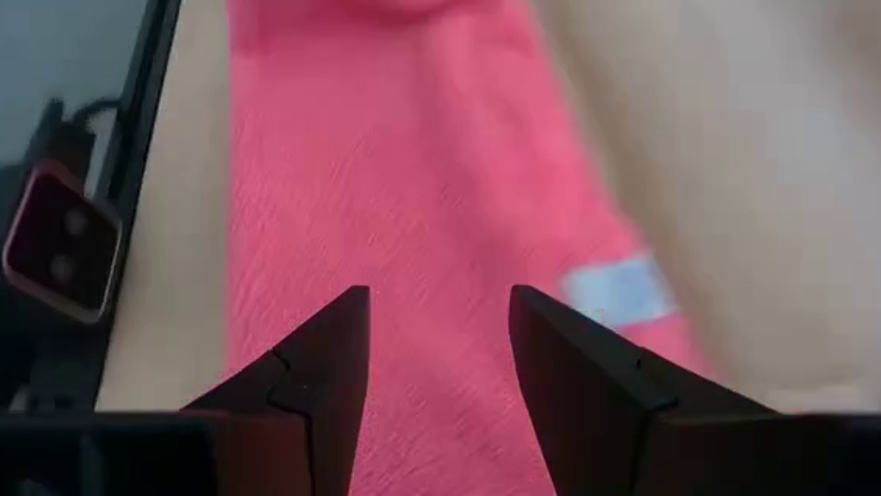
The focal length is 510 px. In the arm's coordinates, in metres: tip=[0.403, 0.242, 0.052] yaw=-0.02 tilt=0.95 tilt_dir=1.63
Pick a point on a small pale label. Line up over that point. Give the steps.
Small pale label: pixel (618, 289)
Spot straight below the gripper: (456, 383)
Gap right in the picture ≈ 0.056 m
Gap up in the picture ≈ 0.029 m
Picture right, in the arm's axes = (cos(yaw), sin(yaw)) = (cos(-0.02), sin(-0.02)) = (1.000, -0.020)
Picture up, in the arm's axes = (-sin(yaw), cos(yaw)) = (0.020, 1.000)
Move = gap right × picture right + gap up × picture up = 0.056 × (1.000, -0.020) + 0.029 × (0.020, 1.000) = (0.057, 0.028) m
Target = tip + move = (0.403, 0.242) + (0.057, 0.028) = (0.460, 0.270) m
Distance to move = √(0.057² + 0.028²) = 0.064 m
Lined up to begin with (within 0.02 m)? 0.064 ≥ 0.02, so no
